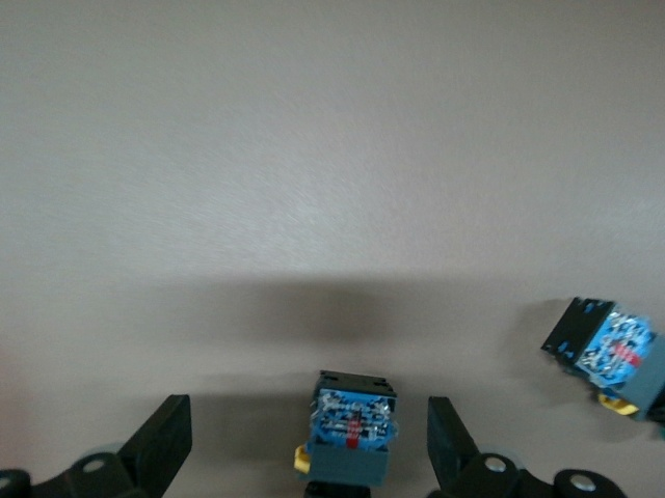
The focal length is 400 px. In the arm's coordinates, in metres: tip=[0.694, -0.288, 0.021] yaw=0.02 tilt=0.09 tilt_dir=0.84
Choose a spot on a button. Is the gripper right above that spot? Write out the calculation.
Button: pixel (353, 425)
Spot straight below the gripper: (310, 395)
Error right in the image ≈ 0.018 m
Error up in the image ≈ -0.010 m
Image right, in the arm's axes = (cos(yaw), sin(yaw)) = (cos(0.02), sin(0.02)) = (1.000, 0.020)
Image up, in the arm's axes = (-sin(yaw), cos(yaw)) = (-0.020, 1.000)
Move = error right × image right + error up × image up = 0.018 × (1.000, 0.020) + (-0.010) × (-0.020, 1.000) = (0.018, -0.010) m
Target = tip + move = (0.694, -0.288) + (0.018, -0.010) = (0.712, -0.298) m
Length of the move = √(0.018² + (-0.010)²) = 0.021 m
Lined up (within 0.02 m)? 0.021 ≥ 0.02, so no
